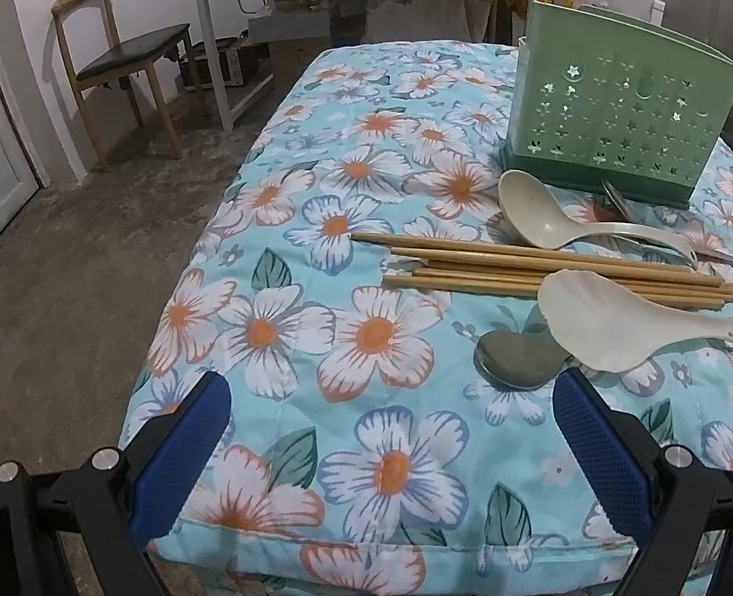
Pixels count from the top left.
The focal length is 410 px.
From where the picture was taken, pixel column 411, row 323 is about 8 in away.
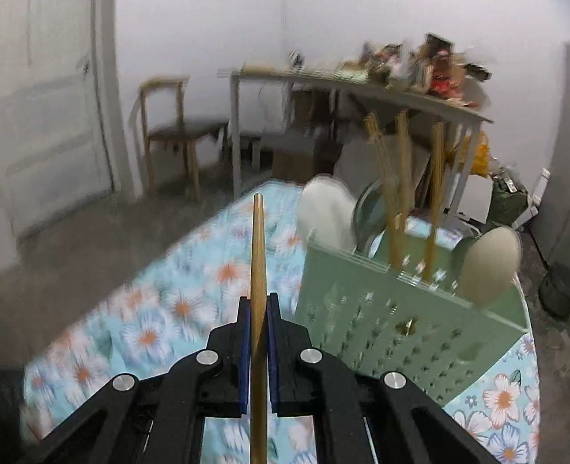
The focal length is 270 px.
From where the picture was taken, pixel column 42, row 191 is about 44 in away.
